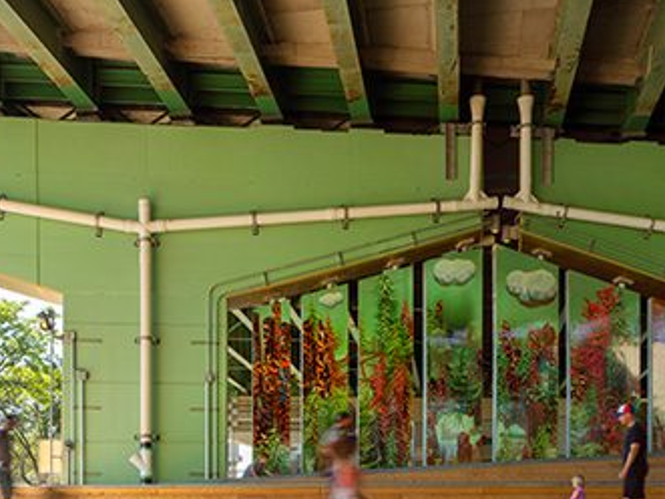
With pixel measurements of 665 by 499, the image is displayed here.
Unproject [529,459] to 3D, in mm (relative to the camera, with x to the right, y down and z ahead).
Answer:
(3304, 3517, 16201)

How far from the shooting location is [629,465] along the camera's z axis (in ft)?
33.7

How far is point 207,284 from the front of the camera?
15331 millimetres

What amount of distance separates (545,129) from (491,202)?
1479mm

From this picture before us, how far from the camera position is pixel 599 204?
15.4 m

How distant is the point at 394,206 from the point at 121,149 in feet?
14.0

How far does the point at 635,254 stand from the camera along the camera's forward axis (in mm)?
15467

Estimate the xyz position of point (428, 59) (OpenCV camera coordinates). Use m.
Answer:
(1.40, -2.70, 14.37)

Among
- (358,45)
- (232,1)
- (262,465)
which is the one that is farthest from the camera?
(262,465)

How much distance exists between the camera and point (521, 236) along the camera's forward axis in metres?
15.6

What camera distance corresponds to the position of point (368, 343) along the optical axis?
1720 cm

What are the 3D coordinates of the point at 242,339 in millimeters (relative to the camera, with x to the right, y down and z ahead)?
(-1473, 1487, 16376)

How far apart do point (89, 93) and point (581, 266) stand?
8.32 m

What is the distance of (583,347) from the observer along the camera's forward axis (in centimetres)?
1698

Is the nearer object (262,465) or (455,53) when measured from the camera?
(455,53)

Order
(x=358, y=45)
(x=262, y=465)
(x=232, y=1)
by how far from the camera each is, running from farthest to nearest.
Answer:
(x=262, y=465)
(x=358, y=45)
(x=232, y=1)

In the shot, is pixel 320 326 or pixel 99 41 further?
pixel 320 326

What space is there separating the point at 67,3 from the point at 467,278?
782cm

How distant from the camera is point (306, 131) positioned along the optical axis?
15.6 meters

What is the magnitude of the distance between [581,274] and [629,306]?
3.46 feet

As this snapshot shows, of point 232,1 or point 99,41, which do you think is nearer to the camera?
point 232,1

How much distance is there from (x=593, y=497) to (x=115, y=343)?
7387 mm

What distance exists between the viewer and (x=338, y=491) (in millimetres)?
9214
